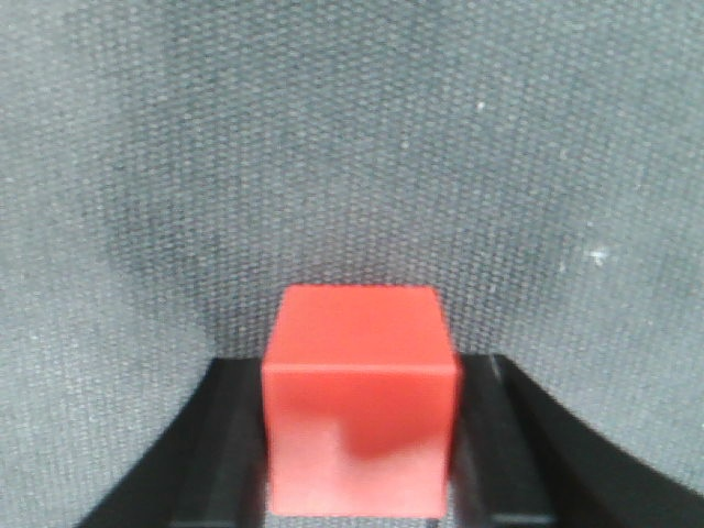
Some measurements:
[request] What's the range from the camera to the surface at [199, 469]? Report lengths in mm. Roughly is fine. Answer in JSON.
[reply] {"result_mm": 80}
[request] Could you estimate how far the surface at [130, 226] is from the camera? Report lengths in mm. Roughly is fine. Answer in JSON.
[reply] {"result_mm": 110}
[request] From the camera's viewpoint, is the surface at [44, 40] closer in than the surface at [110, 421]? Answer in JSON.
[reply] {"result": true}
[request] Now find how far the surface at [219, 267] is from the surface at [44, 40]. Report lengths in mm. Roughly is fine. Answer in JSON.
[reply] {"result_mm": 52}
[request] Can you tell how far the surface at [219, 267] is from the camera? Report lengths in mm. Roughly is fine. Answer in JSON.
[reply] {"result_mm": 113}
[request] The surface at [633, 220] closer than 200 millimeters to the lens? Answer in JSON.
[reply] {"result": true}
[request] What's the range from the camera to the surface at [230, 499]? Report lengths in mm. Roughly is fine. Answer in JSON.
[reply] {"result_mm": 78}
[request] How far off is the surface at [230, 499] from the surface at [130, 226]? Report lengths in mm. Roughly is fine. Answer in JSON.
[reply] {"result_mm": 58}
